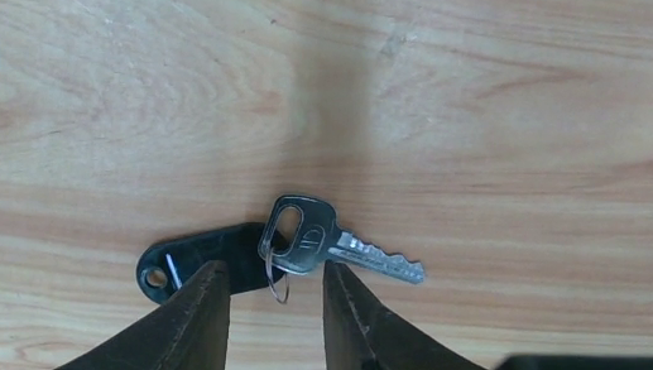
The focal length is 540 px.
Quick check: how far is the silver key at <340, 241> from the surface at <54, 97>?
9.3 centimetres
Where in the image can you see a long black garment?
not in the image
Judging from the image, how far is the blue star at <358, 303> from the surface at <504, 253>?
can't see any blue star
